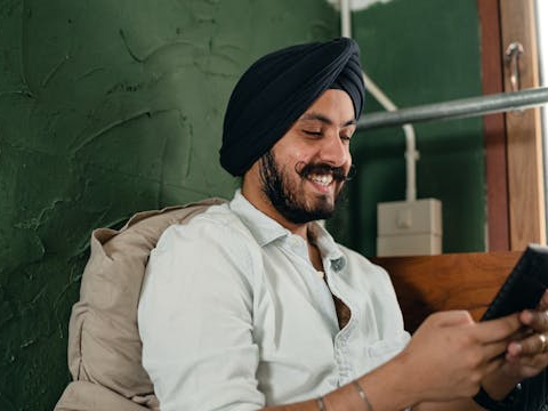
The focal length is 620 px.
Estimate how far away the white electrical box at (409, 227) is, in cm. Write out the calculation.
Opposite edges: (376, 227), (442, 227)
Actual size ≈ 19.5 cm
Apparent size = 442 − 376 = 66 px
Distance from the camera = focal length × actual size / apparent size = 620 × 19.5 / 66 = 183.2 cm
